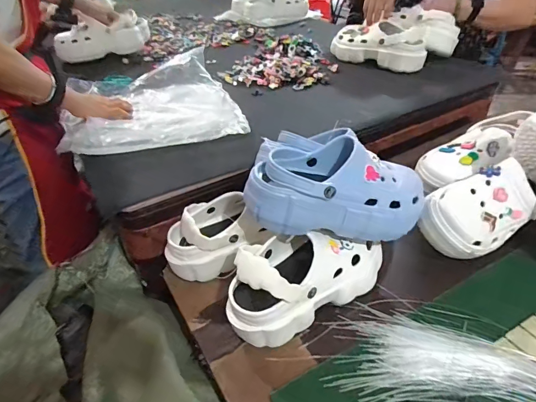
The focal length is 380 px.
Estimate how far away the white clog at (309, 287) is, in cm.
52.9
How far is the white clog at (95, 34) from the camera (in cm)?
116.3
